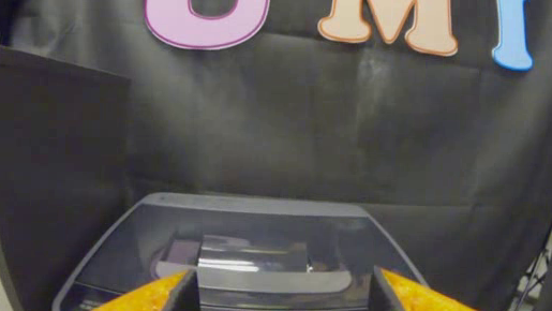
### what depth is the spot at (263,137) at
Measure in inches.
19.3

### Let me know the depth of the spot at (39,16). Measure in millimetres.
452

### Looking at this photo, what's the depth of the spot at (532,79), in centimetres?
47.0

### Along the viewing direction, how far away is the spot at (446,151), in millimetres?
496

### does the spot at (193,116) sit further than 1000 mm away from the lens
No

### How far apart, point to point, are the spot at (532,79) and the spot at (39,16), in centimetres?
85.1

